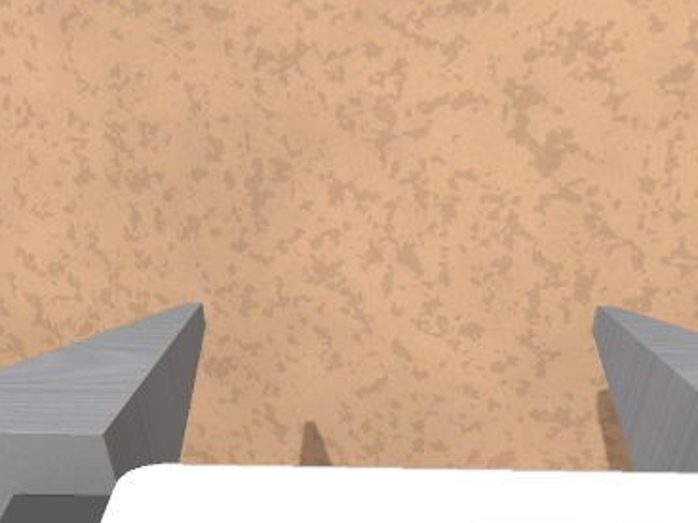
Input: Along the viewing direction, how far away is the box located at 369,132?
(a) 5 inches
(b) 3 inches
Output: a
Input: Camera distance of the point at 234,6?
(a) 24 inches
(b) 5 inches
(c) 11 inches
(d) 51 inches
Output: b
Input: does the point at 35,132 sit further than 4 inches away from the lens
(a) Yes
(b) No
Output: a
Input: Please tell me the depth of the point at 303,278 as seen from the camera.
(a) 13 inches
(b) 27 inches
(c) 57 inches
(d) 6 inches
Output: d
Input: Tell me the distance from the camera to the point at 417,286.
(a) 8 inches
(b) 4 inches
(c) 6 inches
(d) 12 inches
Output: c
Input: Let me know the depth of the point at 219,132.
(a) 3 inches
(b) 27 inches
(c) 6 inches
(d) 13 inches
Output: c
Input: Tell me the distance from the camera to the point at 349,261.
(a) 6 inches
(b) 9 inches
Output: a
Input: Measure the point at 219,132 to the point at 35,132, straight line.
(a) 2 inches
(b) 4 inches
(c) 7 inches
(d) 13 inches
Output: a
